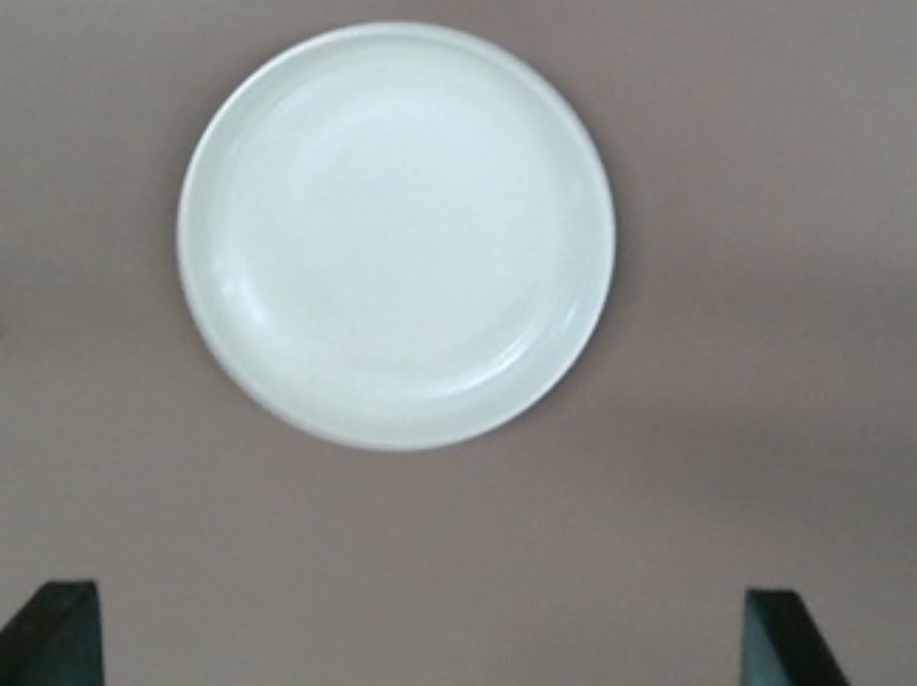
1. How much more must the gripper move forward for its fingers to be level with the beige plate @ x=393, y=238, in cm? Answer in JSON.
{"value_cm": 36.1}
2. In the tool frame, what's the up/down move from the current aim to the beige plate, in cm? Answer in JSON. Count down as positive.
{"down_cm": -0.8}
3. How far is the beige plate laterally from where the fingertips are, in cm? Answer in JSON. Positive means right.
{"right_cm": -3.8}
